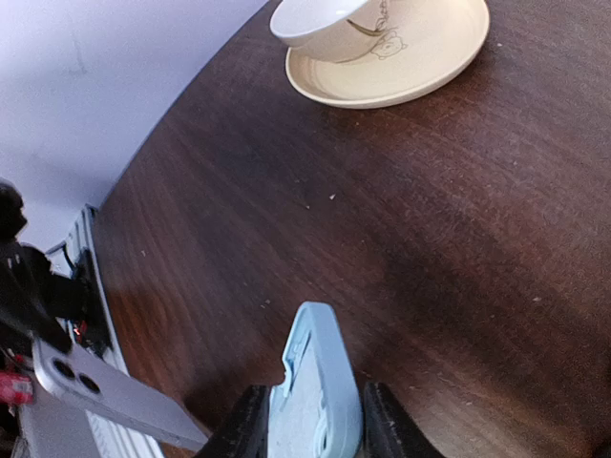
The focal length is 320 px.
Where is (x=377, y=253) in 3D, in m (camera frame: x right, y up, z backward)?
(0.045, -0.018, -0.211)

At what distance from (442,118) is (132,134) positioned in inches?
19.38

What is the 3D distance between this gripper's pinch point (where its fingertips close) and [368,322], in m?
0.111

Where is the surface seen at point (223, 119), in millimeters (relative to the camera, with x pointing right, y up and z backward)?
(-102, 126, -361)

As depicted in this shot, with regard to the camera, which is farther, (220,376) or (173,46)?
(173,46)

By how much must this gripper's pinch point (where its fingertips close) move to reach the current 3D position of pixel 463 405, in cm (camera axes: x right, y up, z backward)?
(8.5, -4.7, -5.8)

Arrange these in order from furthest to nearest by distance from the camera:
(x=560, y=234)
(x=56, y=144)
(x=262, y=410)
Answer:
(x=56, y=144), (x=560, y=234), (x=262, y=410)

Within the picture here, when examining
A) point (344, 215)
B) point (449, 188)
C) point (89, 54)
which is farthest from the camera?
point (89, 54)

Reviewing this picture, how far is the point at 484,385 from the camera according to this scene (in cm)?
14.9

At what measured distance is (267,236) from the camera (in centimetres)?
26.2

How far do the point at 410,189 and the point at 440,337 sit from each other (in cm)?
10.0

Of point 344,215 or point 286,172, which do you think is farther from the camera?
point 286,172

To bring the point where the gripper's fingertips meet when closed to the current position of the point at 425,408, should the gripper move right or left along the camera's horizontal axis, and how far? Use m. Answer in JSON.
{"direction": "right", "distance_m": 0.065}

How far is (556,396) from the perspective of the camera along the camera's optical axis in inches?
4.92

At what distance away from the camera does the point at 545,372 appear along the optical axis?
0.437 ft

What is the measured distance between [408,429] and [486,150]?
0.191 m

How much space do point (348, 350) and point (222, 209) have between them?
0.587ft

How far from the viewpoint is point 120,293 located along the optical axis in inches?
13.89

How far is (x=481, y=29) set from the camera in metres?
0.199

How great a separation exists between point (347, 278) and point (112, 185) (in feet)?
1.666

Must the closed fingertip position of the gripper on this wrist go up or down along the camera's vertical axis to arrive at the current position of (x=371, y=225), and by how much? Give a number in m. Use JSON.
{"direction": "up", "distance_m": 0.055}

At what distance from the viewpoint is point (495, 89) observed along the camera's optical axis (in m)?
0.205

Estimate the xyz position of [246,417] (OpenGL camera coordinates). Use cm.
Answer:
(-1.7, -5.0, -7.4)

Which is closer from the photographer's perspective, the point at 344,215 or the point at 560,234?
the point at 560,234

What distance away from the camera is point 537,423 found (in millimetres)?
125

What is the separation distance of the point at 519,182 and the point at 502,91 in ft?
0.262

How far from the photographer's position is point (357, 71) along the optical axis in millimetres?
271
